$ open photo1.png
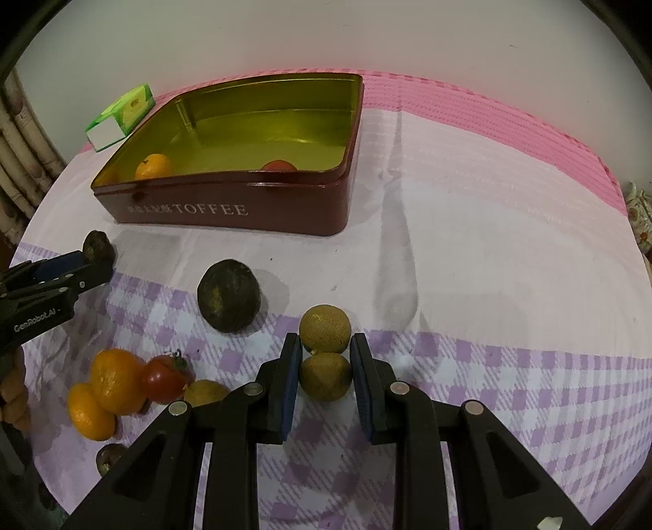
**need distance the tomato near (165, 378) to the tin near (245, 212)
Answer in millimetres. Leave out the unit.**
109

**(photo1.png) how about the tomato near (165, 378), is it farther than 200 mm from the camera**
no

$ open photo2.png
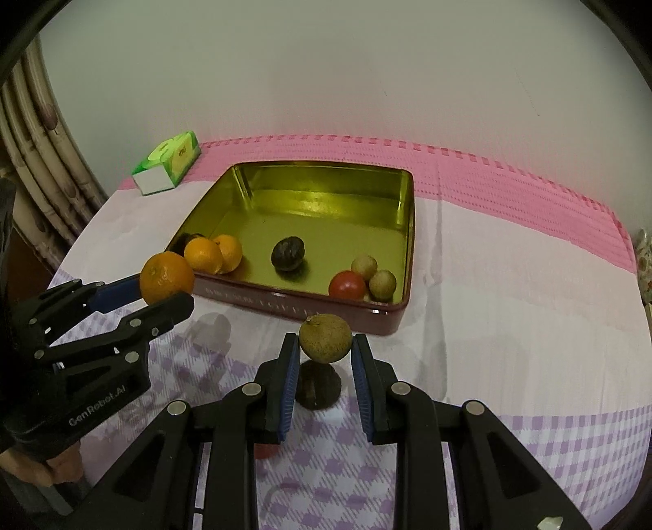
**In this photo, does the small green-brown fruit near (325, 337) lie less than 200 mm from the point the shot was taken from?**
yes

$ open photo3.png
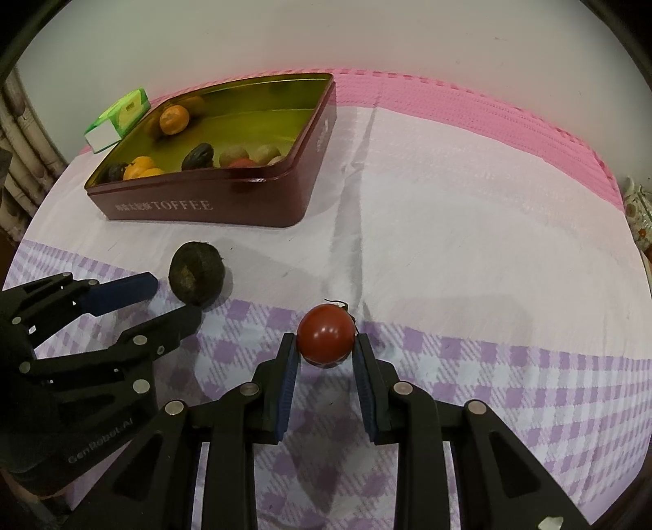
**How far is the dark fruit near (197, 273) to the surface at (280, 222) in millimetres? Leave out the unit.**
66

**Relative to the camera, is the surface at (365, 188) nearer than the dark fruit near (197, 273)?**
no

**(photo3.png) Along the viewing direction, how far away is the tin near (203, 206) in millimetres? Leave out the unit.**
158

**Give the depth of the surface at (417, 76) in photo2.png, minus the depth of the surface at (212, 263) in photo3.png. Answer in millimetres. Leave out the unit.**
149

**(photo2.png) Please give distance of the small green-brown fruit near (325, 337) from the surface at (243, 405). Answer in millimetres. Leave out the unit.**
50

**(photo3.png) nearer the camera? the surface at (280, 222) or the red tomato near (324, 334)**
red tomato near (324, 334)

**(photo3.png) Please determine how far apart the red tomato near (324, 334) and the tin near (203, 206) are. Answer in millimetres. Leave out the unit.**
124

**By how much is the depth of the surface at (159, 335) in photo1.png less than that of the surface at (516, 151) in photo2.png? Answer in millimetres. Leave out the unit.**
172

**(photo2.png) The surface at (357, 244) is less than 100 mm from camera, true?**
no

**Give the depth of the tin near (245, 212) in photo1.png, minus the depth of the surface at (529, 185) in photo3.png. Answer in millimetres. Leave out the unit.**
-31

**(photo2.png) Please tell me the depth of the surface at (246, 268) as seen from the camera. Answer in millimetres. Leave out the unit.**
262

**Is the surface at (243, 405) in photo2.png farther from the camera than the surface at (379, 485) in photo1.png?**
no

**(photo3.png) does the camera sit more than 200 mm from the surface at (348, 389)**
no

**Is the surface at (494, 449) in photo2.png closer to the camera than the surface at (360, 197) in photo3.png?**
yes

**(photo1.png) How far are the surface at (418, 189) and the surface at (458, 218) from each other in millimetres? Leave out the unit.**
38

